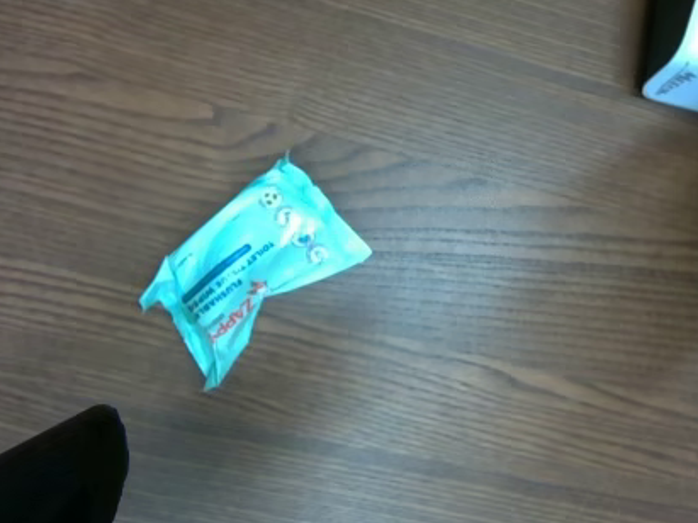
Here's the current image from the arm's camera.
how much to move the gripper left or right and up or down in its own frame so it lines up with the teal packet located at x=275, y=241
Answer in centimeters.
7.6 centimeters to the left and 7.2 centimeters down
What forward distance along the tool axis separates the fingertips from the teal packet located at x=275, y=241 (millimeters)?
224 millimeters
